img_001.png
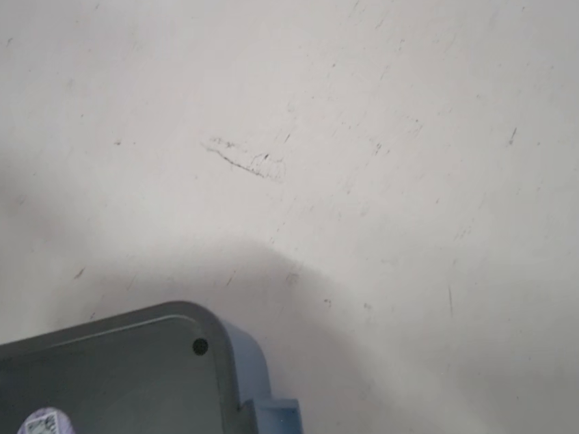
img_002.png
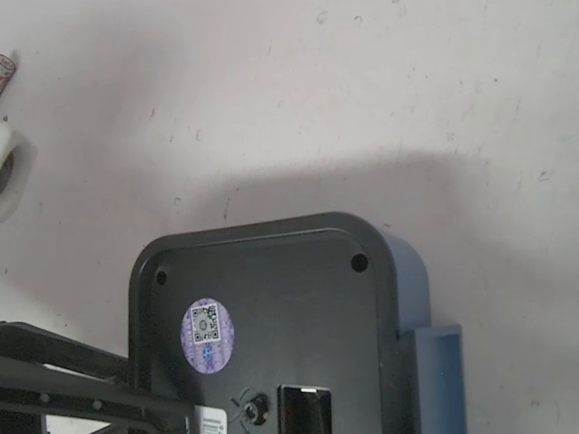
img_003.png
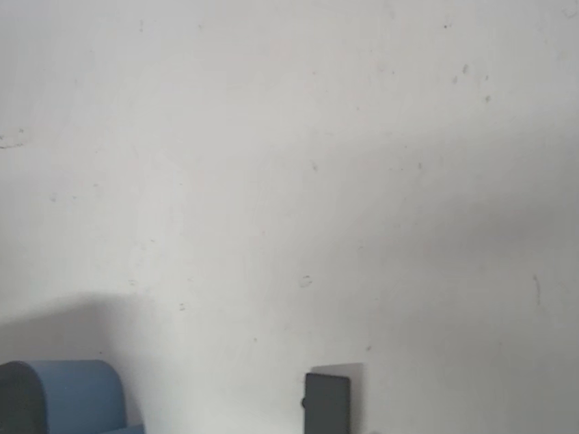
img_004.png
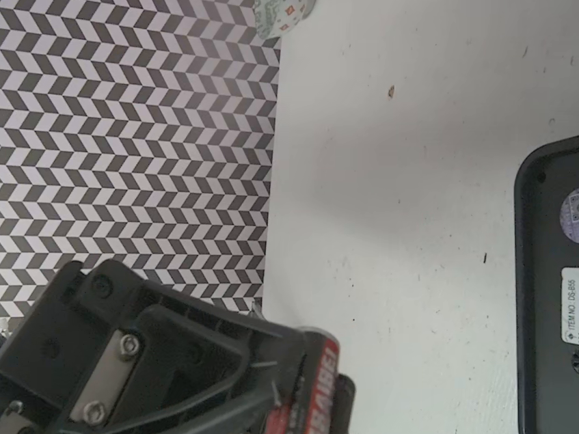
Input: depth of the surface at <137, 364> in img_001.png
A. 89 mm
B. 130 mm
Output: B. 130 mm
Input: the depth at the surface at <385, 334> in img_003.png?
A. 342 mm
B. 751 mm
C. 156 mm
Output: C. 156 mm
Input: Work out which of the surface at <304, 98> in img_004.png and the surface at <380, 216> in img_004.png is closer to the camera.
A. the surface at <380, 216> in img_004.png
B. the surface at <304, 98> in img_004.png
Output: A. the surface at <380, 216> in img_004.png
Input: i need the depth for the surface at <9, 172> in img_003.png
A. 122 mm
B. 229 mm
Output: B. 229 mm
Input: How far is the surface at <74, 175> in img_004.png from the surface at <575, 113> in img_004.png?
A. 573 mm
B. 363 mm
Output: A. 573 mm
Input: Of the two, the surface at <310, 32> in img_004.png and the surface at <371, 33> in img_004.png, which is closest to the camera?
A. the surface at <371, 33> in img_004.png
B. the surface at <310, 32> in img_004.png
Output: A. the surface at <371, 33> in img_004.png
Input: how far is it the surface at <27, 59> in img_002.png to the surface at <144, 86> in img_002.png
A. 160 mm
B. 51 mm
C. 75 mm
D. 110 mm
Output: D. 110 mm
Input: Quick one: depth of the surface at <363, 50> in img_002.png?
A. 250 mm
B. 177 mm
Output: B. 177 mm
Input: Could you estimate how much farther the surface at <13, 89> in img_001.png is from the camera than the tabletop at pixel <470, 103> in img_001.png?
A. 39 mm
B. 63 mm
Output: A. 39 mm
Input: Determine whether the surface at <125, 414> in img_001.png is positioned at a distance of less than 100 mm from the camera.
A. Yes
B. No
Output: B. No
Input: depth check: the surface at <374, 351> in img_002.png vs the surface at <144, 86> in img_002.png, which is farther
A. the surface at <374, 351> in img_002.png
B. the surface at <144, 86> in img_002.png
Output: B. the surface at <144, 86> in img_002.png
